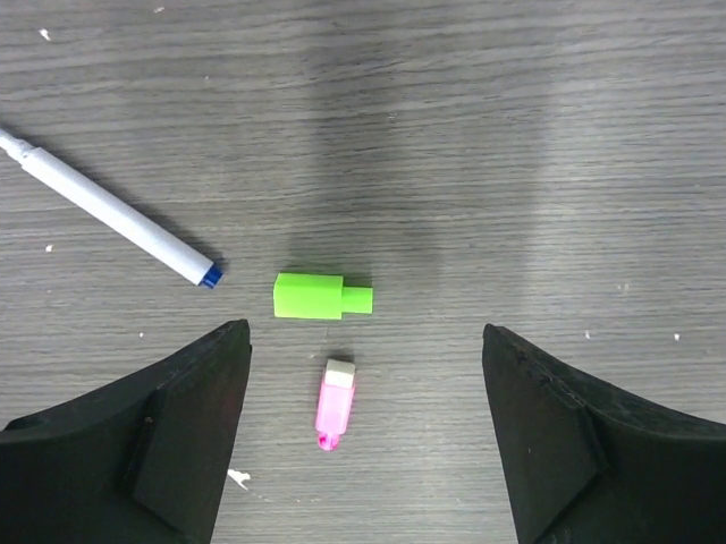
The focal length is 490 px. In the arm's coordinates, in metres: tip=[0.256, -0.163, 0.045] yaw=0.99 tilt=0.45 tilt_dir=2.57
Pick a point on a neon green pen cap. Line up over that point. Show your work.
Neon green pen cap: at (311, 295)
Spot straight below the gripper: (366, 290)
Error right in the image ≈ -0.019 m
Error up in the image ≈ 0.000 m
Image right, in the arm's axes = (cos(yaw), sin(yaw)) = (cos(0.99), sin(0.99)) = (0.549, 0.836)
Image up, in the arm's axes = (-sin(yaw), cos(yaw)) = (-0.836, 0.549)
Move = error right × image right + error up × image up = -0.019 × (0.549, 0.836) + 0.000 × (-0.836, 0.549) = (-0.010, -0.016) m
Target = tip + move = (0.256, -0.163) + (-0.010, -0.016) = (0.246, -0.179) m
Distance to move = √((-0.010)² + (-0.016)²) = 0.019 m
Lined up already (within 0.02 m)? 0.019 < 0.02, so yes
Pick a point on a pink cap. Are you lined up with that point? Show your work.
Pink cap: at (338, 388)
Spot straight below the gripper: (366, 290)
Error right in the image ≈ -0.011 m
Error up in the image ≈ -0.040 m
Image right, in the arm's axes = (cos(yaw), sin(yaw)) = (cos(0.99), sin(0.99)) = (0.549, 0.836)
Image up, in the arm's axes = (-sin(yaw), cos(yaw)) = (-0.836, 0.549)
Move = error right × image right + error up × image up = -0.011 × (0.549, 0.836) + (-0.040) × (-0.836, 0.549) = (0.027, -0.031) m
Target = tip + move = (0.256, -0.163) + (0.027, -0.031) = (0.283, -0.194) m
Distance to move = √(0.027² + (-0.031)²) = 0.041 m
Lined up (within 0.02 m)? 0.041 ≥ 0.02, so no
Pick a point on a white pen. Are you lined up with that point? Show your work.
White pen: at (50, 170)
Spot straight below the gripper: (366, 290)
Error right in the image ≈ -0.104 m
Error up in the image ≈ 0.043 m
Image right, in the arm's axes = (cos(yaw), sin(yaw)) = (cos(0.99), sin(0.99)) = (0.549, 0.836)
Image up, in the arm's axes = (-sin(yaw), cos(yaw)) = (-0.836, 0.549)
Move = error right × image right + error up × image up = -0.104 × (0.549, 0.836) + 0.043 × (-0.836, 0.549) = (-0.093, -0.063) m
Target = tip + move = (0.256, -0.163) + (-0.093, -0.063) = (0.163, -0.226) m
Distance to move = √((-0.093)² + (-0.063)²) = 0.112 m
Lined up (within 0.02 m)? 0.112 ≥ 0.02, so no
